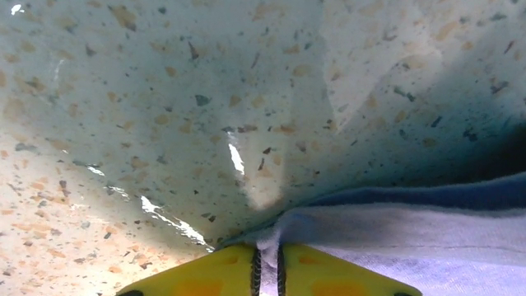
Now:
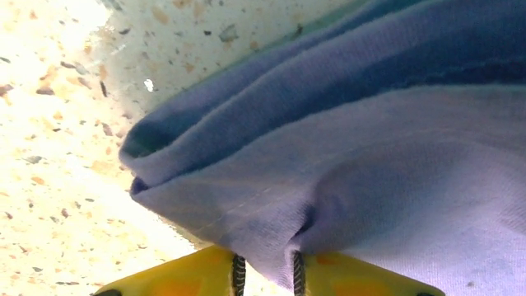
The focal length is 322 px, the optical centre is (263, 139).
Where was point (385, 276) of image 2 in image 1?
on the gripper
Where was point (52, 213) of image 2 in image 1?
out of view
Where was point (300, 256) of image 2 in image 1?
on the gripper
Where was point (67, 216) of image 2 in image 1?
out of view
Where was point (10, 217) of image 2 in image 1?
out of view
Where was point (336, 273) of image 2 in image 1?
on the gripper
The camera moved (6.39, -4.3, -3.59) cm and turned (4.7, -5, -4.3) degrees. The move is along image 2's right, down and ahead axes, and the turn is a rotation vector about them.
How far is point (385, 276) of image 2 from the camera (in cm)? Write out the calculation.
In image 1: it moves with the camera, so can't triangulate
Depth ≈ 6.8 cm
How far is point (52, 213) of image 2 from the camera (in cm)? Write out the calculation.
In image 1: out of view, so can't triangulate
Depth ≈ 8.4 cm
